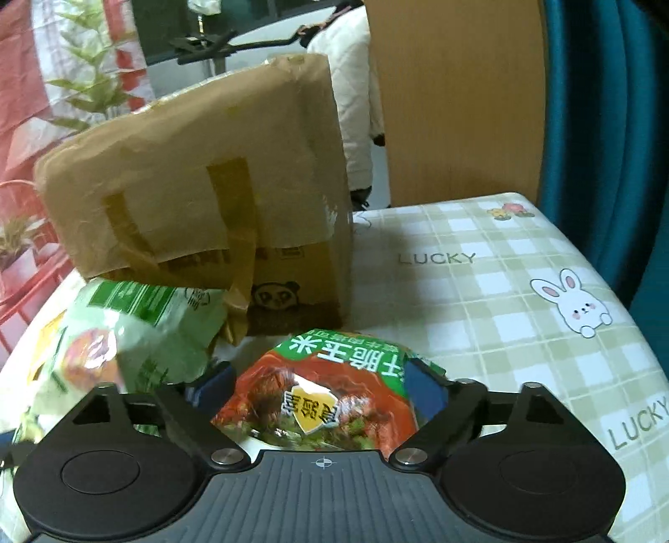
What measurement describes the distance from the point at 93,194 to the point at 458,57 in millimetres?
557

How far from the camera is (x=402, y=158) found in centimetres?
58.7

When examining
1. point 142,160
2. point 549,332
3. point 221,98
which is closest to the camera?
point 221,98

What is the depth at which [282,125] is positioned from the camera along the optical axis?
169 millimetres

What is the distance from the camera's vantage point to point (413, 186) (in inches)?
24.35

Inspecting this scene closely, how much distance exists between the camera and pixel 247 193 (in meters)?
0.20

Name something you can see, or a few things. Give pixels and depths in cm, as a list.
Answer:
- green checked cloth (502, 292): 28.2 cm
- red-and-green snack bag (330, 397): 13.7 cm
- light-green bag (126, 334): 16.4 cm

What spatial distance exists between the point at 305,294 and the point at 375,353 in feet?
0.38

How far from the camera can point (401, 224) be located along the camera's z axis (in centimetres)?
41.6

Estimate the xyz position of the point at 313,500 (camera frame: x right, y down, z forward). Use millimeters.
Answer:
(-2, 36, 46)

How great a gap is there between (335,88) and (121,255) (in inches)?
25.32

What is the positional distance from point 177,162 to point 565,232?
0.58 metres

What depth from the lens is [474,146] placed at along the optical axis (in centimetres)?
48.5

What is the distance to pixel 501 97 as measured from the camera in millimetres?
391

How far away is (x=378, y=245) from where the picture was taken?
0.39m

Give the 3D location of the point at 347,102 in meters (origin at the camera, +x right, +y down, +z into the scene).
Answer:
(0.057, -0.456, 0.655)

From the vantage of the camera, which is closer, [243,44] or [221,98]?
[221,98]

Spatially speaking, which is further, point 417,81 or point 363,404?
point 417,81
